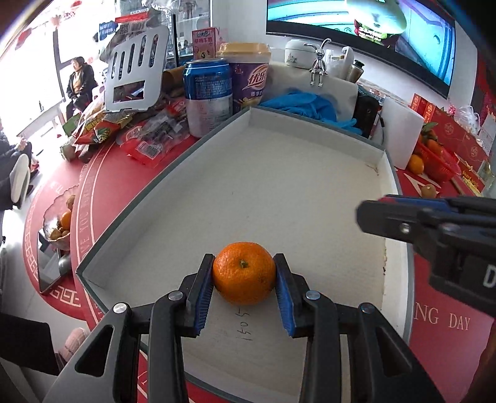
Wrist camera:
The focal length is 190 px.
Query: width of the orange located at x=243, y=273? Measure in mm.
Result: 34 millimeters
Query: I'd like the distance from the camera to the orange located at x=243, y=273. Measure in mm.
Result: 94 millimeters
